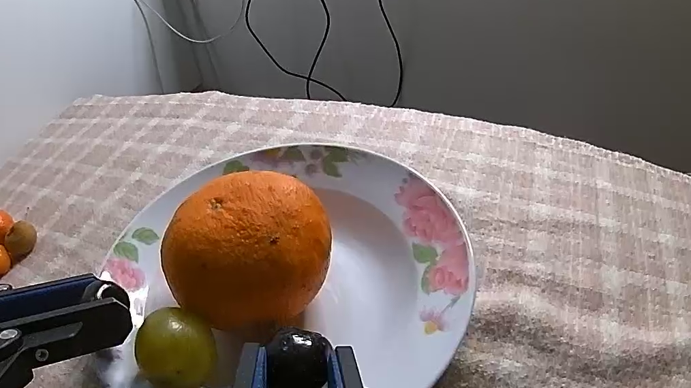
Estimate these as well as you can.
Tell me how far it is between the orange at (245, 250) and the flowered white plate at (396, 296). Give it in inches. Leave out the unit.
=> 2.8
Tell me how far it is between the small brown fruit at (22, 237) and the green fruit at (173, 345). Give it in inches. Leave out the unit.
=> 8.3
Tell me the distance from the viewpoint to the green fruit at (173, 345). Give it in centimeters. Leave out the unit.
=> 15.0
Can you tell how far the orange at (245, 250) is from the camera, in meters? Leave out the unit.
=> 0.155
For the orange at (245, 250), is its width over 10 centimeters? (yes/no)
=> No.
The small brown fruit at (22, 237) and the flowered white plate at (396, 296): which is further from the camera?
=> small brown fruit
